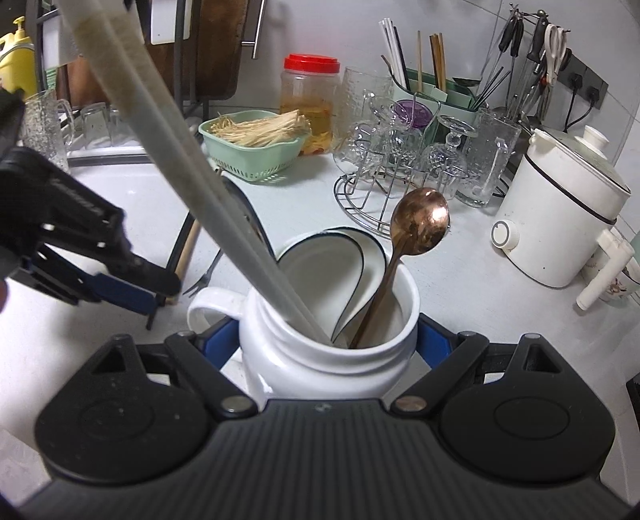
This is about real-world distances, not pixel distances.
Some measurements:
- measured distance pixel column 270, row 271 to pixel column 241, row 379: 5.2 inches
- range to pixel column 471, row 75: 18.6 inches
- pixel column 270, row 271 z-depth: 3.3 inches
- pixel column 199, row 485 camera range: 1.3 inches
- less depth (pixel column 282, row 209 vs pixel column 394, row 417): Pixel column 394, row 417
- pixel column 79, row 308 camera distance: 8.1 inches
